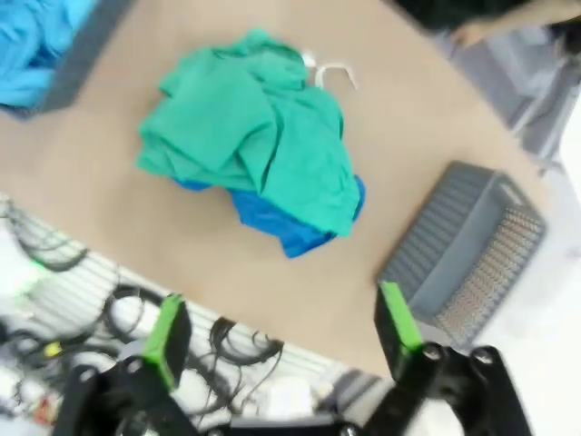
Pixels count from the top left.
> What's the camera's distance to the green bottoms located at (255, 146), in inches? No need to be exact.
Depth: 15 inches.
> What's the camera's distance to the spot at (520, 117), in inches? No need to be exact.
Depth: 60 inches.
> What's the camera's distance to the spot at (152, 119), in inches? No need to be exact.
Depth: 15 inches.
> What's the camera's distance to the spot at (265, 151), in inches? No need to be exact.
Depth: 15 inches.
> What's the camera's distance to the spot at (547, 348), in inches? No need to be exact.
Depth: 47 inches.
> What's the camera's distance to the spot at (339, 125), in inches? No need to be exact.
Depth: 17 inches.
